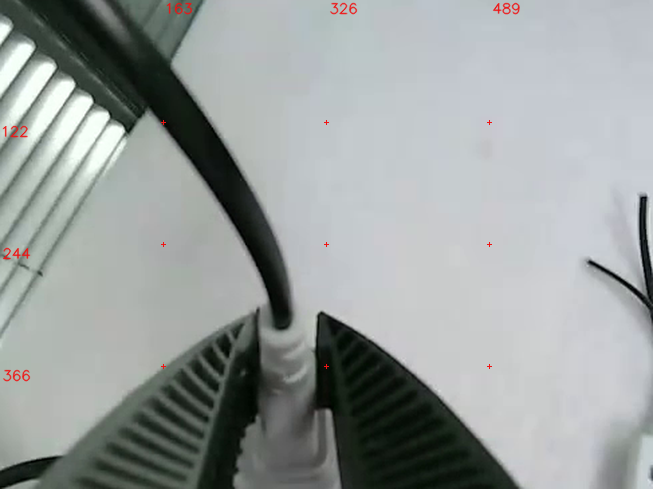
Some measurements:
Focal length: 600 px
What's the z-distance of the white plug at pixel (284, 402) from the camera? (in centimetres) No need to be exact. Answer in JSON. {"answer_cm": 12}
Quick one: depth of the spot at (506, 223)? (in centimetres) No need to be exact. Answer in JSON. {"answer_cm": 38}
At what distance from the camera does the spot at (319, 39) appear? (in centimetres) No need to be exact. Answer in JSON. {"answer_cm": 50}
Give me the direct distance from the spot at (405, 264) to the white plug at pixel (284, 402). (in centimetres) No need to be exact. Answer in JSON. {"answer_cm": 28}
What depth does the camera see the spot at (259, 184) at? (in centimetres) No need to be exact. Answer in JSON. {"answer_cm": 46}
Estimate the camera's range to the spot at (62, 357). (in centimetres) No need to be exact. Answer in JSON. {"answer_cm": 46}
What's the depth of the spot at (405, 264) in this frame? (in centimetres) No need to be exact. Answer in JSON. {"answer_cm": 40}
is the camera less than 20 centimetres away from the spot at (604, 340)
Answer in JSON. {"answer": false}
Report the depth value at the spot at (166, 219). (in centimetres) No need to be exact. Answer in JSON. {"answer_cm": 48}
